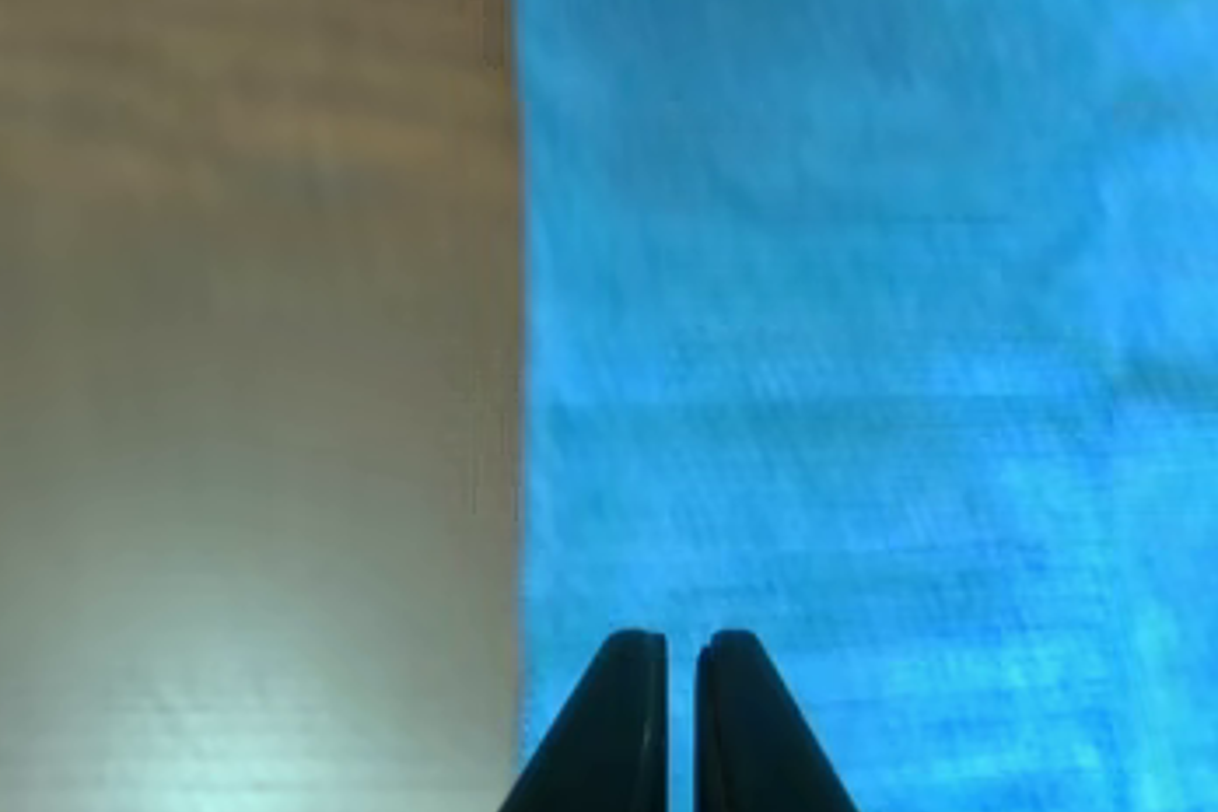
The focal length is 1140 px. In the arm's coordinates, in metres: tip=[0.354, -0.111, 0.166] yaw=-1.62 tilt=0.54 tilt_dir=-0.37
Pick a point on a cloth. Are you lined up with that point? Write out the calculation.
Cloth: pixel (1065, 57)
Spot straight below the gripper: (529, 463)
Error right in the picture ≈ 0.135 m
Error up in the picture ≈ 0.103 m
Picture right, in the arm's axes = (cos(yaw), sin(yaw)) = (cos(-1.62), sin(-1.62)) = (-0.049, -0.999)
Picture up, in the arm's axes = (-sin(yaw), cos(yaw)) = (0.999, -0.049)
Move = error right × picture right + error up × picture up = 0.135 × (-0.049, -0.999) + 0.103 × (0.999, -0.049) = (0.096, -0.140) m
Target = tip + move = (0.354, -0.111) + (0.096, -0.140) = (0.450, -0.251) m
Length of the move = √(0.096² + (-0.140)²) = 0.170 m
Lined up (within 0.02 m)? 0.170 ≥ 0.02, so no
